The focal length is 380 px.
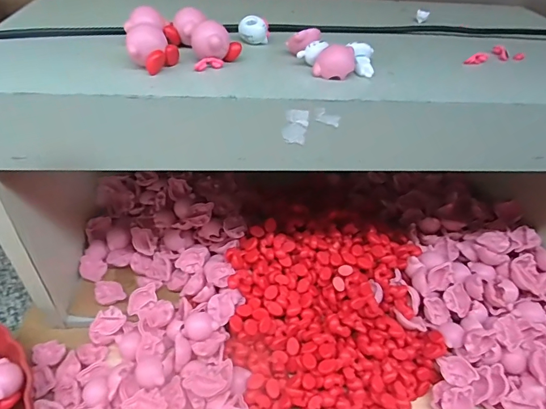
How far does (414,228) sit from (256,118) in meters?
0.307

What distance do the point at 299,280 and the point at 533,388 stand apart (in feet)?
0.806

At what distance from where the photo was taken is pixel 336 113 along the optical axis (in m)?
0.269

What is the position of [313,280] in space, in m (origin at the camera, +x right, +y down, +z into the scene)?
(0.045, 0.085, 0.421)

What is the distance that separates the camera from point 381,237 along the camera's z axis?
45.2 centimetres

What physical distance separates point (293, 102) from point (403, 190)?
14.56 inches

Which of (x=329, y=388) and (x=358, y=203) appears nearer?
(x=329, y=388)

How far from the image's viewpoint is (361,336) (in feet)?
1.316

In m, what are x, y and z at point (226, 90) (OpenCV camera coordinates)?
(-0.032, -0.079, 0.260)

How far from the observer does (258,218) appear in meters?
0.503

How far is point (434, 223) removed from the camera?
483 millimetres

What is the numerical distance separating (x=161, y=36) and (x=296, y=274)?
0.270 m

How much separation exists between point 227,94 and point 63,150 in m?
0.123

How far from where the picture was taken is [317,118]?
0.269 meters

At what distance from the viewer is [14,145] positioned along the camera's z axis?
0.257 m

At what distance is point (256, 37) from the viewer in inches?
12.83

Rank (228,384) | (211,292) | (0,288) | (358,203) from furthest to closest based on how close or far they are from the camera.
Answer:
(358,203) > (0,288) > (211,292) > (228,384)

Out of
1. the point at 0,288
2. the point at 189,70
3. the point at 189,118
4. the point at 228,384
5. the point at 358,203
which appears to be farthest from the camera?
the point at 358,203

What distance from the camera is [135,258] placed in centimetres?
45.2

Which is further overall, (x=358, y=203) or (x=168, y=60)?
(x=358, y=203)

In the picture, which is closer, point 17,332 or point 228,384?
point 228,384

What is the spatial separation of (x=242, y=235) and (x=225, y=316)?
0.318ft

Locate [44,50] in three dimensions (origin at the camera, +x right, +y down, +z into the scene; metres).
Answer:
(-0.173, -0.116, 0.283)
